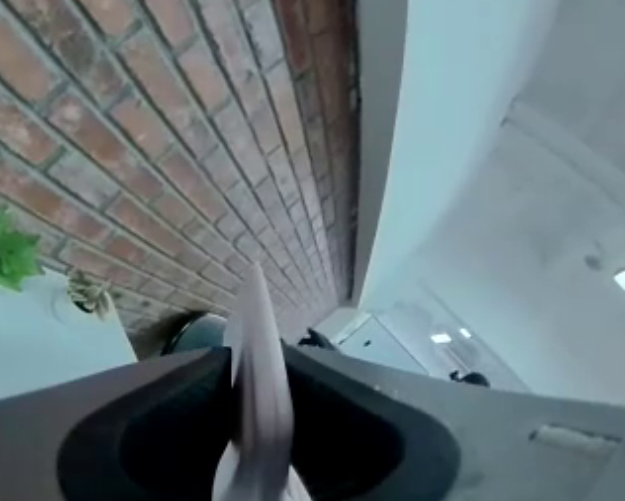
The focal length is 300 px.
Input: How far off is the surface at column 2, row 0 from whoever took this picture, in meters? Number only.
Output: 0.127
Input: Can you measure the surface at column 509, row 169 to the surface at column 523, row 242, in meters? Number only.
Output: 0.880
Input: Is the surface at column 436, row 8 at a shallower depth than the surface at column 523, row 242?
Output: yes
